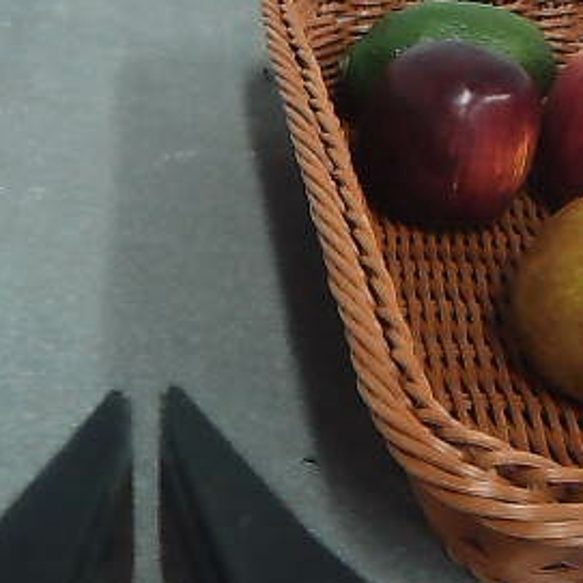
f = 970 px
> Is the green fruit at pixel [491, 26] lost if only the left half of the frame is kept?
yes
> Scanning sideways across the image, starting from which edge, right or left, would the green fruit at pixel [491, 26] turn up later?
left
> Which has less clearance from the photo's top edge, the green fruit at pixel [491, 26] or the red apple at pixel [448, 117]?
the green fruit
